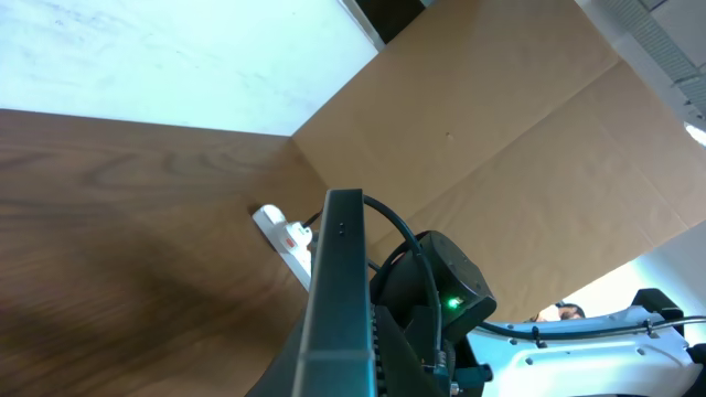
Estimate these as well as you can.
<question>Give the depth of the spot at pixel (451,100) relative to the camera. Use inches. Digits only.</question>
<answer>36.9</answer>
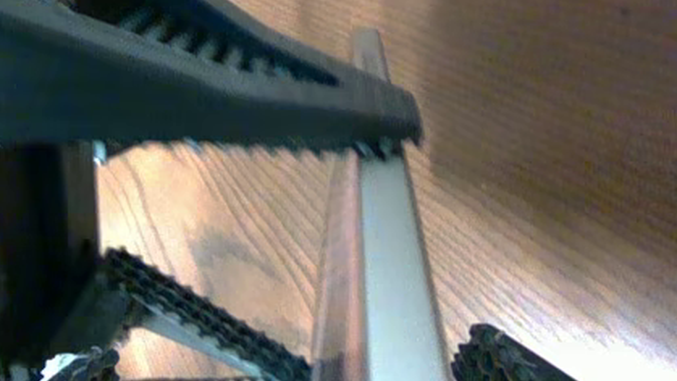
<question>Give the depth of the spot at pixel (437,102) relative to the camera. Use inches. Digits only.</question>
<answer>8.9</answer>
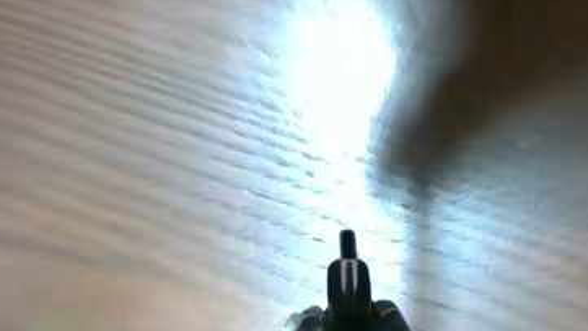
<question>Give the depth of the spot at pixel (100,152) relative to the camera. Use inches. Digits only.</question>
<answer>5.2</answer>
